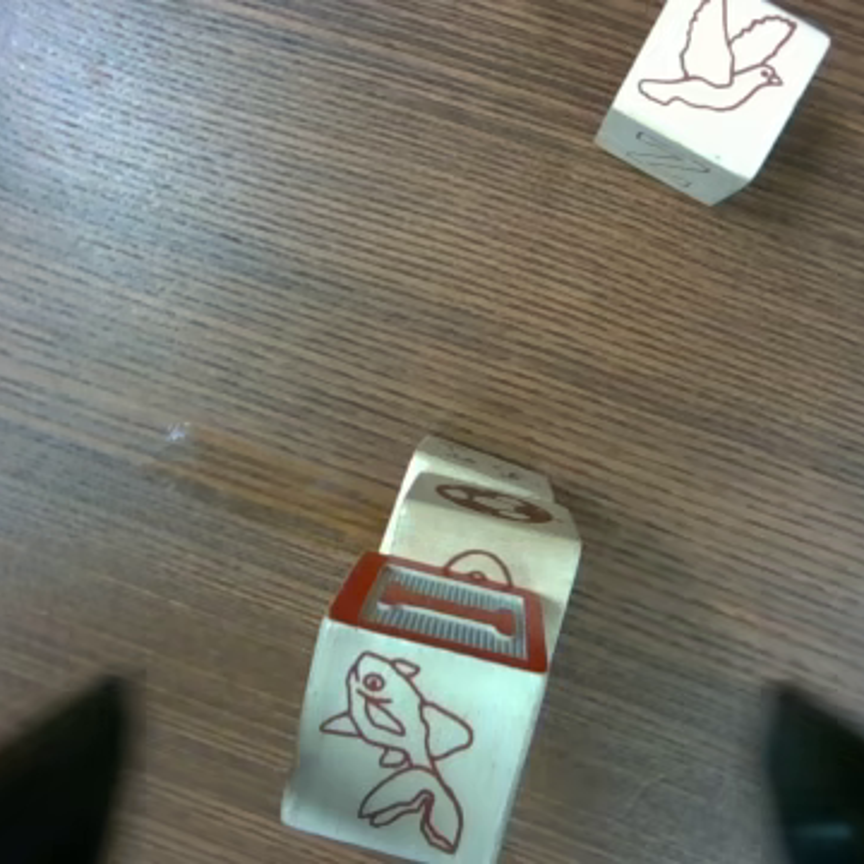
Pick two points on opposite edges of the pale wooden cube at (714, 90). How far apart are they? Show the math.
Real span ≈ 3.0 cm
Edge pixels: (642, 51), (784, 127)
Span in the image = √((784 − 642)² + (127 − 51)²) = 161 px
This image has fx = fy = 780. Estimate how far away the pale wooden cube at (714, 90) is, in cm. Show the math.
Depth = focal length × real span ÷ span in the image = 780 × 3.0 ÷ 161 = 14.5 cm
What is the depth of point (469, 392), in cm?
18.5
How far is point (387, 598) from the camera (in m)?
0.11
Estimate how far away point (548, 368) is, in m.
0.18
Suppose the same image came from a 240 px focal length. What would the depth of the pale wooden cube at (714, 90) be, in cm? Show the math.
Depth = focal length × real span ÷ span in the image = 240 × 3.0 ÷ 161 = 4.5 cm
